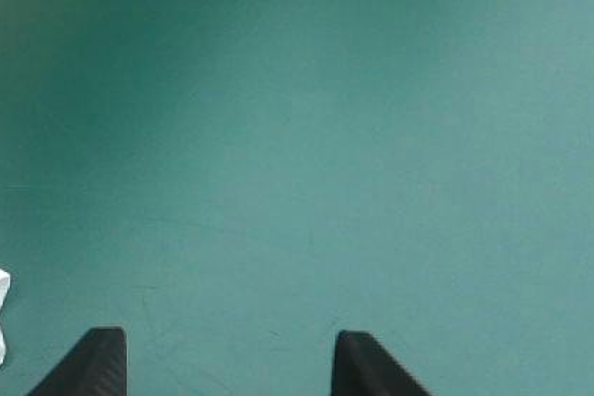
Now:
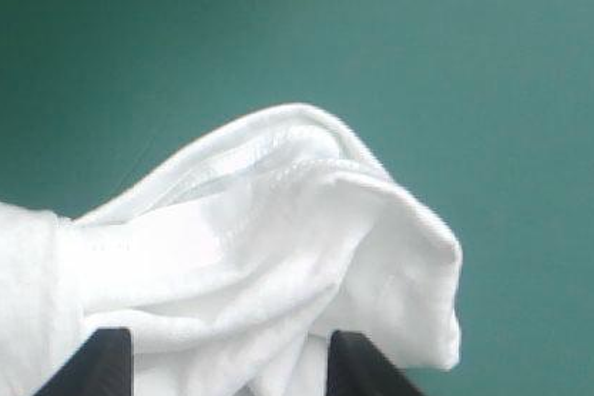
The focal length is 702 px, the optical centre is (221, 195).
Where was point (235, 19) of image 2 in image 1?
[418, 101]
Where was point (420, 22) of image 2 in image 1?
[516, 135]
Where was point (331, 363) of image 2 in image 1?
on the gripper
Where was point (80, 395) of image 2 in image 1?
on the gripper
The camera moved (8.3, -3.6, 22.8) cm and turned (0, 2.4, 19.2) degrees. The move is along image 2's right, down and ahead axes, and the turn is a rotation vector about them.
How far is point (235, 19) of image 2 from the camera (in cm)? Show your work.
Match in image 1: (418, 101)
Lens distortion: small
Corrected for the turn = (418, 101) rotated by (0, -2.4, -19.2) degrees = (346, 48)
Shift in x = 346 - 235 = 111 px
Pixels from centre = 346 - 221 = 125 px
Depth = (focal length × move right - pixels from centre × move ahead) / shift = (702 × 8.3 - 125 × 22.8) / 111 = (5826.6 - 2850) / 111 = 2976.6 / 111 = 26.8 cm
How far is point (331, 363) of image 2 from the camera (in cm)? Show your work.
Match in image 1: it moves with the camera, so can't triangulate
Depth by eye ≈ 11.4 cm
